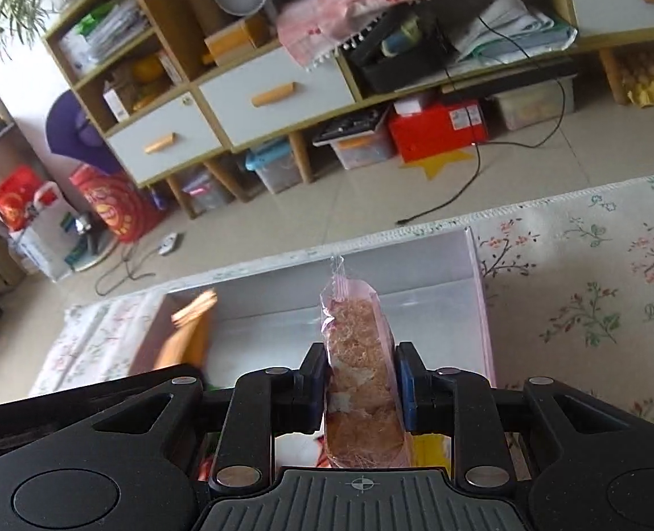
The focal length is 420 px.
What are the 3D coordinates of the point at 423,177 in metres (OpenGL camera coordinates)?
(0.224, 0.207, -0.964)

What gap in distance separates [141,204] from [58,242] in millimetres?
503

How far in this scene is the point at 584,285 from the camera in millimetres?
230

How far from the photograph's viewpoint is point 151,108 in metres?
1.049

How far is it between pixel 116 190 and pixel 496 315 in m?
1.429

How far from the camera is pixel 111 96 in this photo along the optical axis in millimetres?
1070

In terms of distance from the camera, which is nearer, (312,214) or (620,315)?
(620,315)

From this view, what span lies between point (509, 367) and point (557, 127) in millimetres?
876

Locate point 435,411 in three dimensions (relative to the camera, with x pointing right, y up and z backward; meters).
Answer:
(0.024, -0.033, -0.090)

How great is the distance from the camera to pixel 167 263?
121.7 centimetres

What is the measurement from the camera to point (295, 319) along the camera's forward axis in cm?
31.8

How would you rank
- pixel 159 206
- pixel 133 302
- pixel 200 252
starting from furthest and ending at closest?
pixel 159 206 → pixel 200 252 → pixel 133 302

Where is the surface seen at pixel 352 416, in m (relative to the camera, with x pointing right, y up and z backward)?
(0.006, -0.041, -0.110)

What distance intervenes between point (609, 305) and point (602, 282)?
0.062ft

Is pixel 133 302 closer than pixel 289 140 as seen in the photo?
Yes

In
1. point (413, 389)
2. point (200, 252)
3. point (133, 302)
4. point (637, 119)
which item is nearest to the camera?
point (413, 389)

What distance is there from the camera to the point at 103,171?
4.148ft

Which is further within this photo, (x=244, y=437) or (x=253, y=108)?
(x=253, y=108)

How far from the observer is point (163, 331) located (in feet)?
1.071

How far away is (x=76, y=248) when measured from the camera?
1.592 m

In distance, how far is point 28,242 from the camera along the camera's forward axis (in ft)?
4.823

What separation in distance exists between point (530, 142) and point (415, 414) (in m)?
0.958

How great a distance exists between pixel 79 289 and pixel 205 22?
3.580ft
